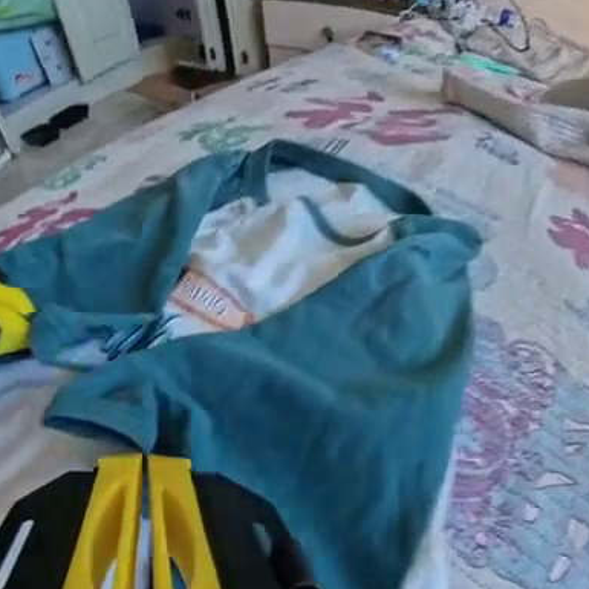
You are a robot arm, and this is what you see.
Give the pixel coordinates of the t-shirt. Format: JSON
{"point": [328, 383]}
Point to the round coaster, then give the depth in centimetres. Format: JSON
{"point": null, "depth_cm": null}
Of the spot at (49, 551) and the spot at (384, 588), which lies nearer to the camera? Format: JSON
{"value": "spot at (49, 551)"}
